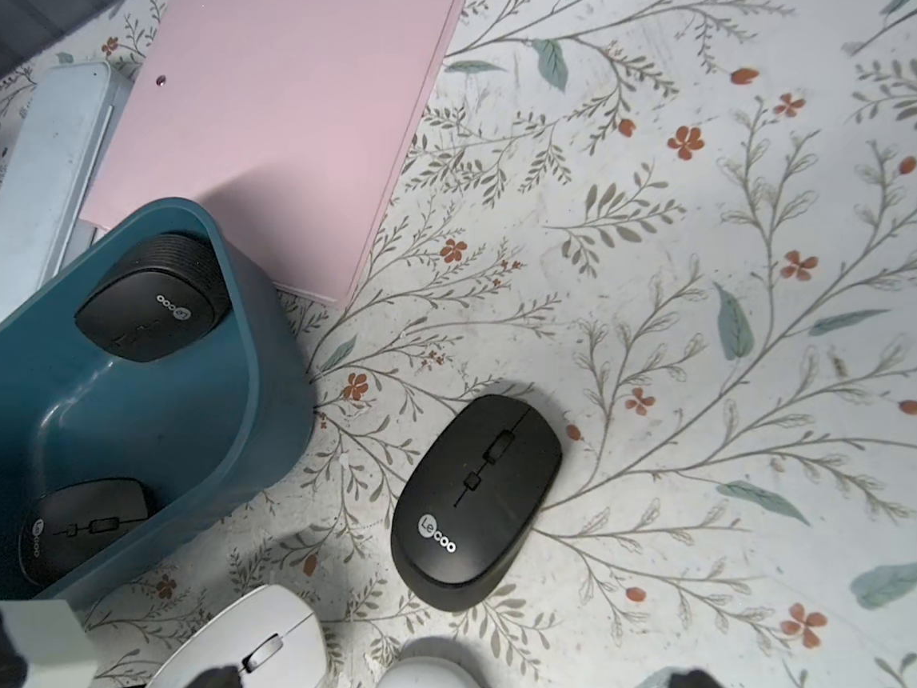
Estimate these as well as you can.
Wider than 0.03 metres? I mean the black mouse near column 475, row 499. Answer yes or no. Yes
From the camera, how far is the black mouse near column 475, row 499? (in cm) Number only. 23.9
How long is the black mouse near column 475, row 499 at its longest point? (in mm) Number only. 97
